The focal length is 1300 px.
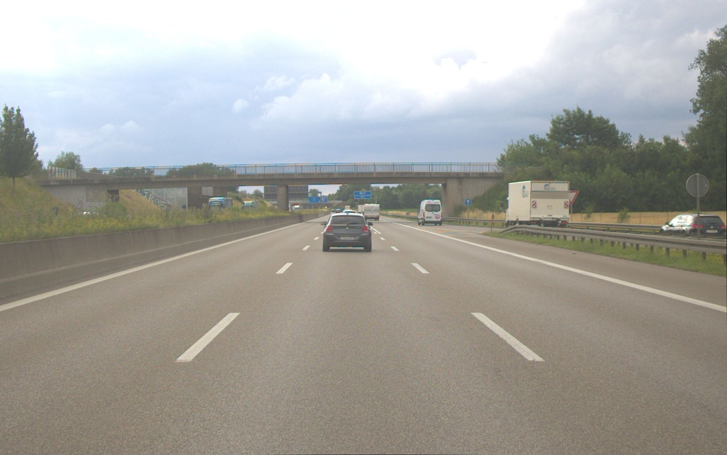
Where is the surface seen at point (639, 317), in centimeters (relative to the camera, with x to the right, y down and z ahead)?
(399, 135, 1862)

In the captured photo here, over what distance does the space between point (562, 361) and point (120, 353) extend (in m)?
4.70

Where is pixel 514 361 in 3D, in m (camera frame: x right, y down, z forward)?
(1.57, 1.41, 13.26)

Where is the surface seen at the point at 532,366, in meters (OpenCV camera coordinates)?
(1.69, 1.41, 12.80)

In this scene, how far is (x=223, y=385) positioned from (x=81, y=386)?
121 centimetres

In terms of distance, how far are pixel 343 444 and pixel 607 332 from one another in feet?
28.4

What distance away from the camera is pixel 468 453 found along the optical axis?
825 cm

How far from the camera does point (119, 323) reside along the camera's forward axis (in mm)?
17475

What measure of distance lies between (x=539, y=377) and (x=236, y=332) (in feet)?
17.5

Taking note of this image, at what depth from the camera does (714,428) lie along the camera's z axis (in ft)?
30.2

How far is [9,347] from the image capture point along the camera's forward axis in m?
14.5

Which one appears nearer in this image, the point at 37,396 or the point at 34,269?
the point at 37,396

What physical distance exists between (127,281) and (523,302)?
31.8ft

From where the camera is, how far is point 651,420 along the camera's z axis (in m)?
9.58

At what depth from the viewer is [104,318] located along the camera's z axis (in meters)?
18.4

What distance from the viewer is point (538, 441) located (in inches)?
343

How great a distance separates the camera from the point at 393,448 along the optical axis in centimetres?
835

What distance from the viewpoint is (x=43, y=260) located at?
24688mm

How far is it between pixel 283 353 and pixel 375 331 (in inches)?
109

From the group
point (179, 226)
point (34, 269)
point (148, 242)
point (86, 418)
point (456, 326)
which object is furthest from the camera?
point (179, 226)

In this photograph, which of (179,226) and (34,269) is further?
(179,226)

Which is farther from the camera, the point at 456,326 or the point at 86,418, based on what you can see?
the point at 456,326

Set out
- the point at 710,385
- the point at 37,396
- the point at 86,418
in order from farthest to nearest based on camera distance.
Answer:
the point at 710,385, the point at 37,396, the point at 86,418
